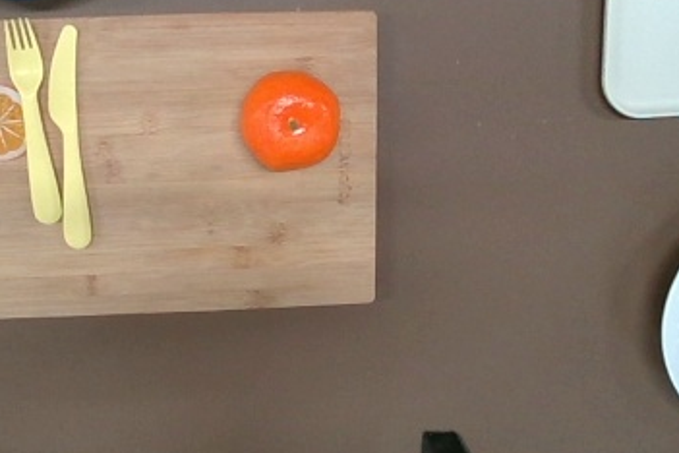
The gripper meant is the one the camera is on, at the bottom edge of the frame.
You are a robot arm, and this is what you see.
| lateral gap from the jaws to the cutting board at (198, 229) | 0.032 m to the left |
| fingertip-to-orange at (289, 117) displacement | 0.037 m to the right, 0.063 m up and 0.380 m forward |
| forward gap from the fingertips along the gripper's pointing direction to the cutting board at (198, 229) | 0.442 m |
